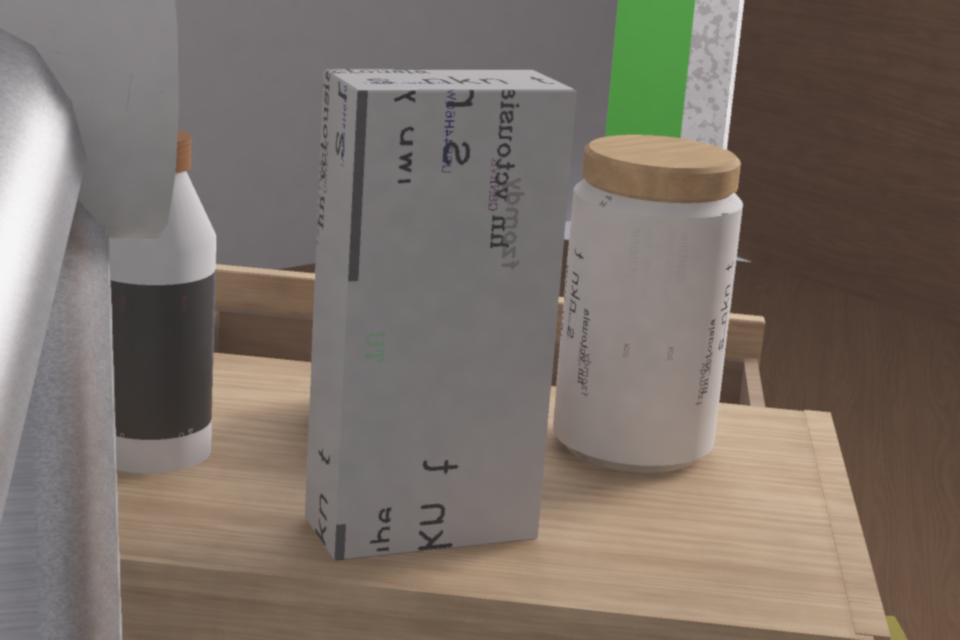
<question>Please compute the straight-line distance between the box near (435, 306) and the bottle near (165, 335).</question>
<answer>13.1 centimetres.</answer>
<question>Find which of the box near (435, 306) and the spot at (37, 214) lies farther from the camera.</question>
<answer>The box near (435, 306).</answer>
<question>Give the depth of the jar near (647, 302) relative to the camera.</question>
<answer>73.2 centimetres.</answer>
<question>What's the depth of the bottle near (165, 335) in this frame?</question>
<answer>70.7 centimetres.</answer>
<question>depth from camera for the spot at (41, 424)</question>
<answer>48.4 centimetres.</answer>
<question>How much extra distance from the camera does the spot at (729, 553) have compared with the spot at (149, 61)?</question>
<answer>20.6 centimetres.</answer>
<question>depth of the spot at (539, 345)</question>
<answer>66.1 centimetres.</answer>
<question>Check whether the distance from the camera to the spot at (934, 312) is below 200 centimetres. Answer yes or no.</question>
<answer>No.</answer>
